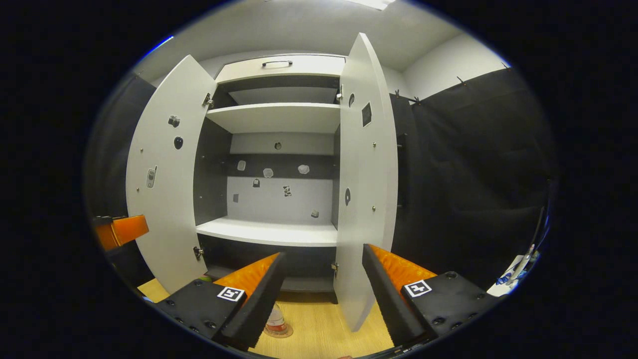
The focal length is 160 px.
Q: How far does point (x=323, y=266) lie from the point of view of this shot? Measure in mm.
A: 636 mm
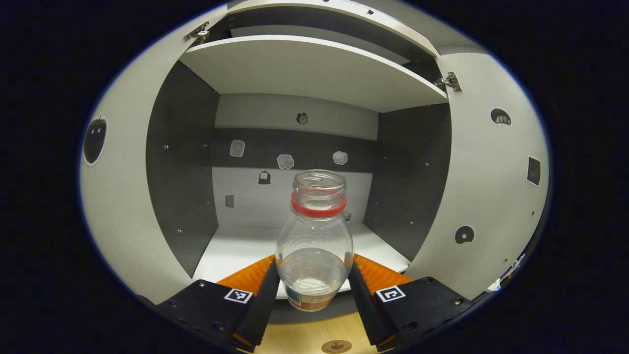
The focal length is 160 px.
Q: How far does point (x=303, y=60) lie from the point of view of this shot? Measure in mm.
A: 186 mm
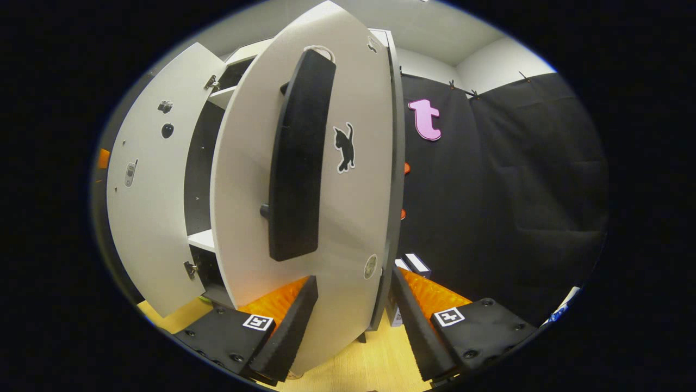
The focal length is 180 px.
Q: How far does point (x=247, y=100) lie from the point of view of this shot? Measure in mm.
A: 86 mm
